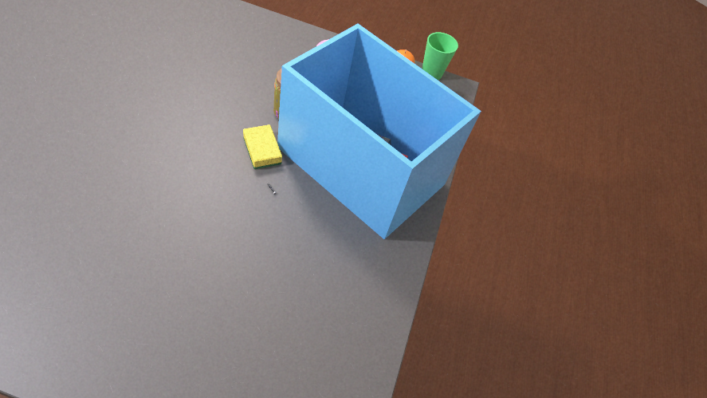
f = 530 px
Looking at the cup @ 437,58 and the sponge @ 262,147, what sits nearer the lens is the sponge.
Seen from the camera, the point at 78,345 lies at a depth of 811 mm.
The camera sees the point at 697,355 at a depth of 2044 mm.
The camera sees the point at 358,40 at a depth of 1032 mm.
In camera coordinates, the point at 234,115 has a depth of 1130 mm.
